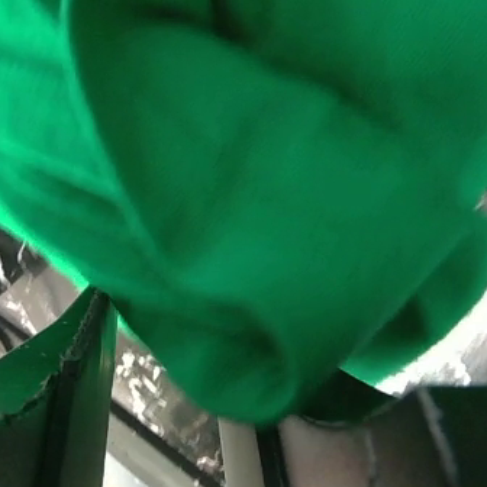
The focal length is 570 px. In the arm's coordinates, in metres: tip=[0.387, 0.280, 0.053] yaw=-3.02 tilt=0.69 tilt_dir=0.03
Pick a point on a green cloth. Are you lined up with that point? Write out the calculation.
Green cloth: pixel (241, 86)
Going straight down, the gripper lands at: (252, 194)
Error right in the picture ~ 0.015 m
Error up in the picture ~ 0.065 m
Picture right, in the arm's axes = (cos(yaw), sin(yaw)) = (cos(-3.02), sin(-3.02)) = (-0.993, -0.121)
Picture up, in the arm's axes = (-sin(yaw), cos(yaw)) = (0.121, -0.993)
Move = error right * picture right + error up * picture up = 0.015 * (-0.993, -0.121) + 0.065 * (0.121, -0.993) = (-0.007, -0.066) m
New position = tip + move = (0.387, 0.280) + (-0.007, -0.066) = (0.380, 0.214) m
Distance to move = sqrt((-0.007)**2 + (-0.066)**2) = 0.066 m
Lined up (within 0.02 m)? 0.066 >= 0.02, so no
